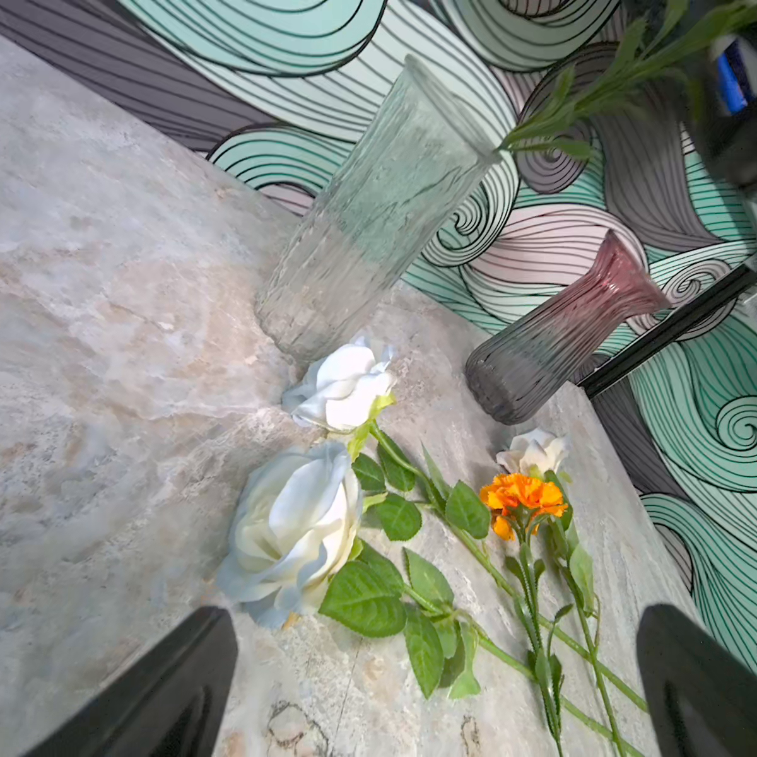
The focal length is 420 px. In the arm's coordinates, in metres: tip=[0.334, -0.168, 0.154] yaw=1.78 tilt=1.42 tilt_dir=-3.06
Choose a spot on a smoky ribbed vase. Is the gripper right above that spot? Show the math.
Smoky ribbed vase: at (424, 156)
Spot straight below the gripper: below the picture
Error right in the picture ≈ -0.032 m
Error up in the picture ≈ 0.234 m
Picture right, in the arm's axes = (cos(yaw), sin(yaw)) = (cos(1.78), sin(1.78)) = (-0.208, 0.978)
Picture up, in the arm's axes = (-sin(yaw), cos(yaw)) = (-0.978, -0.208)
Move = error right × picture right + error up × picture up = -0.032 × (-0.208, 0.978) + 0.234 × (-0.978, -0.208) = (-0.222, -0.080) m
Goal = tip + move = (0.334, -0.168) + (-0.222, -0.080) = (0.112, -0.248) m
Length of the move = √((-0.222)² + (-0.080)²) = 0.236 m
Lined up (within 0.02 m)? 0.236 ≥ 0.02, so no
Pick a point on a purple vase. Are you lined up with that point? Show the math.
Purple vase: at (525, 361)
Spot straight below the gripper: below the picture
Error right in the picture ≈ 0.193 m
Error up in the picture ≈ 0.350 m
Picture right, in the arm's axes = (cos(yaw), sin(yaw)) = (cos(1.78), sin(1.78)) = (-0.208, 0.978)
Picture up, in the arm's axes = (-sin(yaw), cos(yaw)) = (-0.978, -0.208)
Move = error right × picture right + error up × picture up = 0.193 × (-0.208, 0.978) + 0.350 × (-0.978, -0.208) = (-0.382, 0.116) m
Goal = tip + move = (0.334, -0.168) + (-0.382, 0.116) = (-0.048, -0.052) m
Length of the move = √((-0.382)² + 0.116²) = 0.399 m
Lined up (within 0.02 m)? 0.399 ≥ 0.02, so no
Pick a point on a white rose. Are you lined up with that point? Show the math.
White rose: at (293, 532)
Spot straight below the gripper: below the picture
Error right in the picture ≈ -0.003 m
Error up in the picture ≈ 0.071 m
Picture right, in the arm's axes = (cos(yaw), sin(yaw)) = (cos(1.78), sin(1.78)) = (-0.208, 0.978)
Picture up, in the arm's axes = (-sin(yaw), cos(yaw)) = (-0.978, -0.208)
Move = error right × picture right + error up × picture up = -0.003 × (-0.208, 0.978) + 0.071 × (-0.978, -0.208) = (-0.069, -0.018) m
Goal = tip + move = (0.334, -0.168) + (-0.069, -0.018) = (0.265, -0.186) m
Length of the move = √((-0.069)² + (-0.018)²) = 0.071 m
Lined up (within 0.02 m)? 0.071 ≥ 0.02, so no
